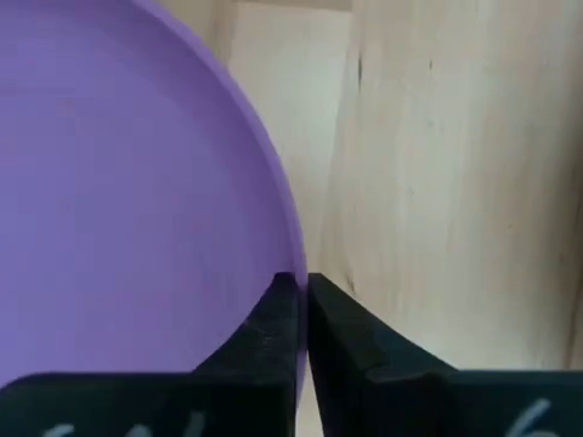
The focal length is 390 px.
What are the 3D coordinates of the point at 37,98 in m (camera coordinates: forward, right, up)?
(0.124, -0.084, 0.040)

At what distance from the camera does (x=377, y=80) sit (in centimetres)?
13.6

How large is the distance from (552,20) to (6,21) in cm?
17.9

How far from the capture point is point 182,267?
0.422 feet

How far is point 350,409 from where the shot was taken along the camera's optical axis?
0.066 metres

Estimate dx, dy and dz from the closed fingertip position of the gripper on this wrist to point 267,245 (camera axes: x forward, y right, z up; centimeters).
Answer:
(1.2, -1.1, 1.1)

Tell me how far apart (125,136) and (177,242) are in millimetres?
39

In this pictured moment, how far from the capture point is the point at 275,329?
0.072 meters

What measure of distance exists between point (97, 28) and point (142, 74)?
1.9 centimetres

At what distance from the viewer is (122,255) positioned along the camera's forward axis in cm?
13.1

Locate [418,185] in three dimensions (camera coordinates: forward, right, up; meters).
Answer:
(0.137, 0.043, 0.011)

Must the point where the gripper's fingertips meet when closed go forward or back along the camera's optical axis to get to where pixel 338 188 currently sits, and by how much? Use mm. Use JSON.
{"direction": "forward", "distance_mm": 26}

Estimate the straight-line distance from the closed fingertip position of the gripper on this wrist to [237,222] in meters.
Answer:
0.031

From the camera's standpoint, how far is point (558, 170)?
0.453 ft

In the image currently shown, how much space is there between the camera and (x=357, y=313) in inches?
3.16

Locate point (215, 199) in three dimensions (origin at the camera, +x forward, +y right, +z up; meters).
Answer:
(0.125, -0.024, 0.006)

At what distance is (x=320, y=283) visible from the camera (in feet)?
0.323

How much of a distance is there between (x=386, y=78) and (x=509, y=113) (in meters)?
0.043

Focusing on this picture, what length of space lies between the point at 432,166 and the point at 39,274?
0.460 ft

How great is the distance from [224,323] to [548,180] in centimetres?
11.8

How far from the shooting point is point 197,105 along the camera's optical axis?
122 millimetres

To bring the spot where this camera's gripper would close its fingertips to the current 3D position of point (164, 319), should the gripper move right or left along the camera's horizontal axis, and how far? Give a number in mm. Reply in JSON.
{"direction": "left", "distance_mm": 46}
